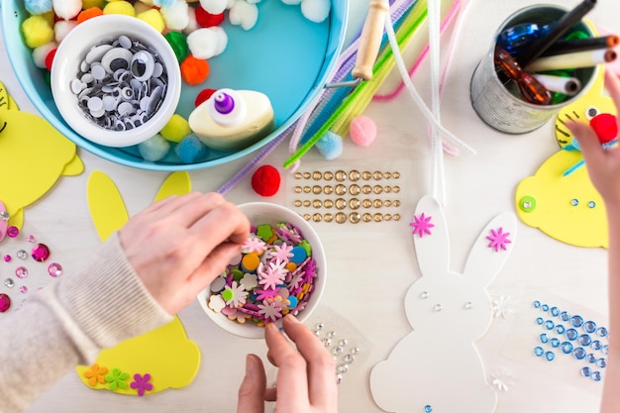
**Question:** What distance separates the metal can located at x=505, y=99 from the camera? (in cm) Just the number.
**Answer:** 56.4

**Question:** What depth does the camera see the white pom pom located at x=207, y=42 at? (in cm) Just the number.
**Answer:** 59.8

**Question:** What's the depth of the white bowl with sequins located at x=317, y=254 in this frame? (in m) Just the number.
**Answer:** 0.575

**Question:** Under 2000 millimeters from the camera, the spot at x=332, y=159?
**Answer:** Yes.

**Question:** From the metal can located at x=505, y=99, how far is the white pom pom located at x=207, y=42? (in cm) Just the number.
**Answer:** 21.7

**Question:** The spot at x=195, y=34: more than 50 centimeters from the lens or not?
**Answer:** Yes.

